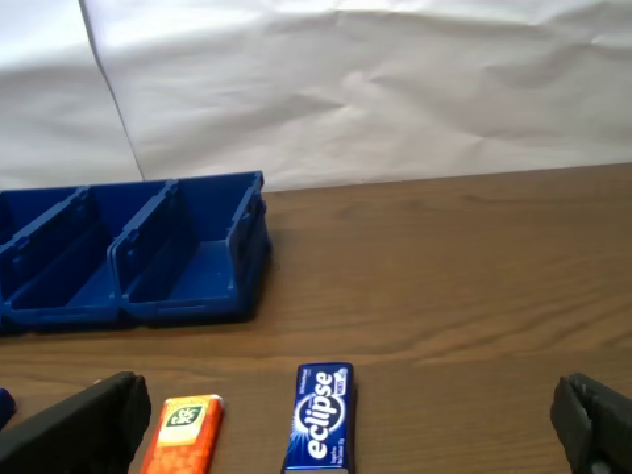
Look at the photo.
How far sideways, vertically and forward or back is the orange box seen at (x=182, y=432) from the tool tip?
Answer:
Left by 4.3 inches, down by 6.2 inches, forward by 4.0 inches.
What horizontal-and-vertical displacement aligns the gripper with the blue pack?
Answer:
Left by 0.9 inches, down by 5.7 inches.
Please find the distance between the tray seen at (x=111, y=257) and the gripper's fingertips.
Answer:
About 12.2 inches.
The blue pack — how far ahead of the fingertips along the approach axis?
Answer:
About 4.2 inches.
